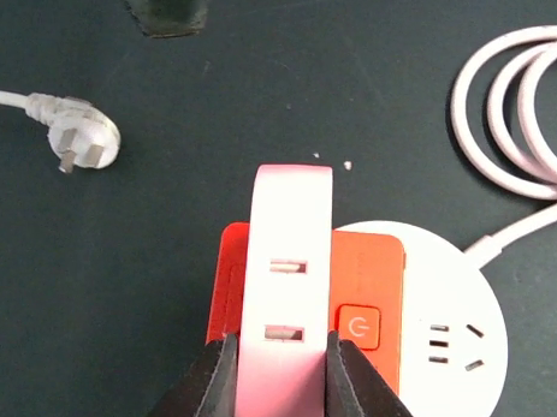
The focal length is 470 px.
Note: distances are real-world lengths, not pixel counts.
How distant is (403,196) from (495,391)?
9.8 cm

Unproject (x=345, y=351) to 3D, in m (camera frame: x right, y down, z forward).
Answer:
(0.012, 0.026, 0.088)

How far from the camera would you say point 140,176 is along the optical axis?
0.26 meters

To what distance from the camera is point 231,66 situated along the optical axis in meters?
0.27

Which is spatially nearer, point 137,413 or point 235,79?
point 137,413

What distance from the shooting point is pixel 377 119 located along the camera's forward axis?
254mm

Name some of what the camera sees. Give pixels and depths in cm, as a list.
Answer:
- loose white plug (78, 140): 24.0 cm
- pink plug block (289, 332): 9.1 cm
- red cube adapter (373, 284): 13.0 cm

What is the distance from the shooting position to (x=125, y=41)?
282 mm

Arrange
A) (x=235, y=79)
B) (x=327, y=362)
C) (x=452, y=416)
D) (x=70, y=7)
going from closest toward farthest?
(x=327, y=362)
(x=452, y=416)
(x=235, y=79)
(x=70, y=7)

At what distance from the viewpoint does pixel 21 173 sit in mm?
264

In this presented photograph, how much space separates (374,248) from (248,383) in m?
0.06

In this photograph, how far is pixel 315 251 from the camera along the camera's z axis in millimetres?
95

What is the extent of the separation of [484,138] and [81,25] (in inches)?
9.66

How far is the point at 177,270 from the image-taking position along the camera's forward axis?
0.792ft

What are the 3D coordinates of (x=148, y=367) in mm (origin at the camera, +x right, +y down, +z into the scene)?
(-63, 77, 230)

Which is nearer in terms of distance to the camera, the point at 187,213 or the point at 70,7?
the point at 187,213

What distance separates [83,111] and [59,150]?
0.02 metres

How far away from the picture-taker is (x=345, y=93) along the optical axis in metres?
0.26
